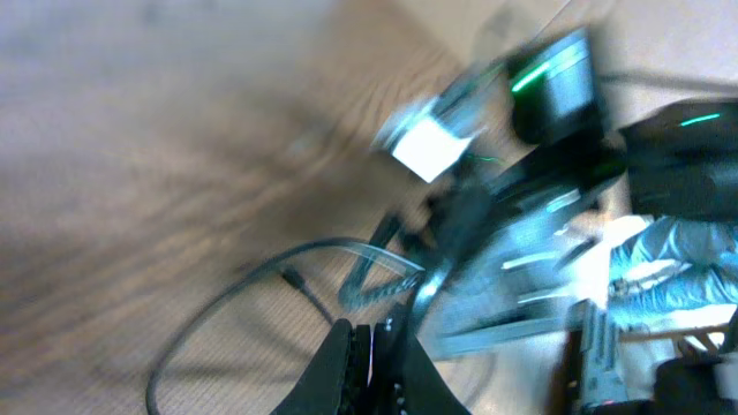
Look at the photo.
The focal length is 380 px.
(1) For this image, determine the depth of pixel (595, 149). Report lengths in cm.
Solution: 24.6 centimetres
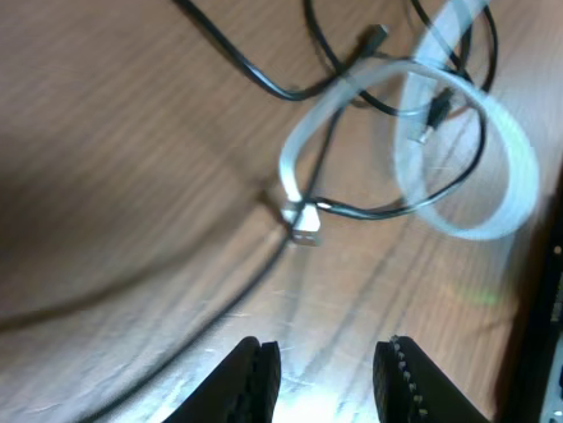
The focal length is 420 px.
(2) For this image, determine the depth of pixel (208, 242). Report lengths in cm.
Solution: 19.1 centimetres
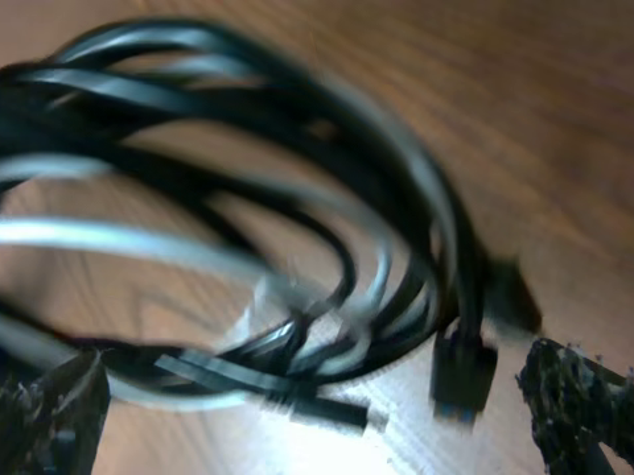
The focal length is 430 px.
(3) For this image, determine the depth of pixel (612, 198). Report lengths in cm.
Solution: 21.8 centimetres
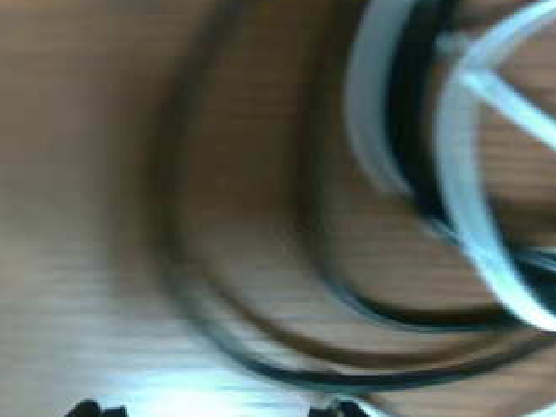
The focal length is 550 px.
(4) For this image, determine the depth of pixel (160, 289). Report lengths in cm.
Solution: 14.6 centimetres
